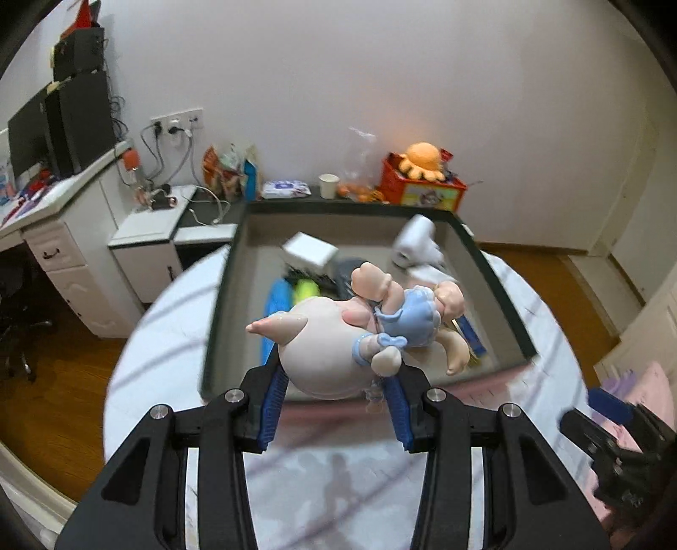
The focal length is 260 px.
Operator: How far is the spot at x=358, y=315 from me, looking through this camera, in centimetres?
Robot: 9.3
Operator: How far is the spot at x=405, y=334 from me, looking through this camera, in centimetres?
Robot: 9.2
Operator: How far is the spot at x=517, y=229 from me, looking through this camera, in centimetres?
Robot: 150.3
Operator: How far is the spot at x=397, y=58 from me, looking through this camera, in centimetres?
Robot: 73.5
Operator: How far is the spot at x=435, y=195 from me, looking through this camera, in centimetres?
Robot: 97.5
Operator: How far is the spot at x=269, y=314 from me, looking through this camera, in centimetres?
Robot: 24.1
